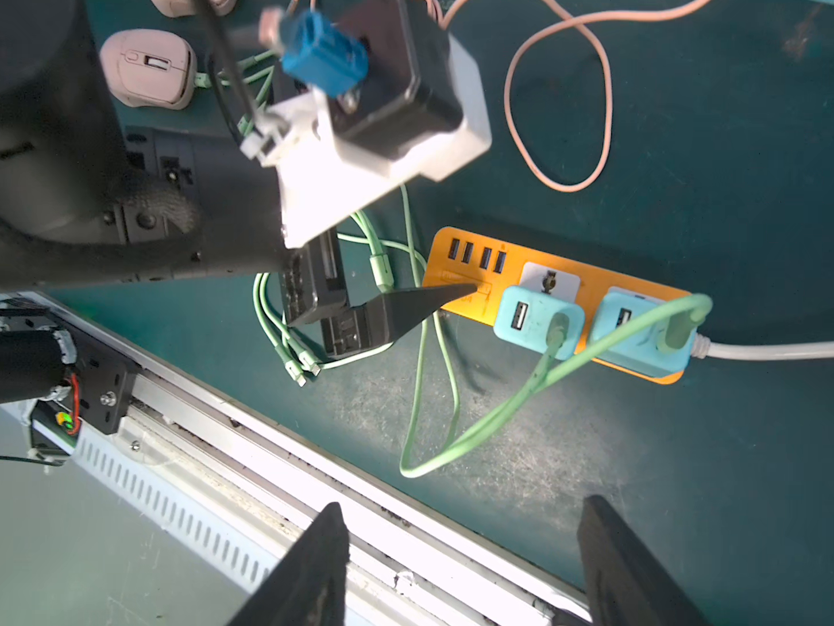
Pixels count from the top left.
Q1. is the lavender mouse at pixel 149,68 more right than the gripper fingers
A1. No.

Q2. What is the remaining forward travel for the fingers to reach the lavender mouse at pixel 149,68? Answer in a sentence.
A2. Along the gripper's pointing direction, the lavender mouse at pixel 149,68 lies ahead of the fingertips by 0.328 meters.

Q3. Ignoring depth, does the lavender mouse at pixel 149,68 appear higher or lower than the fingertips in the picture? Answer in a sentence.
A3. The lavender mouse at pixel 149,68 is higher in the picture.

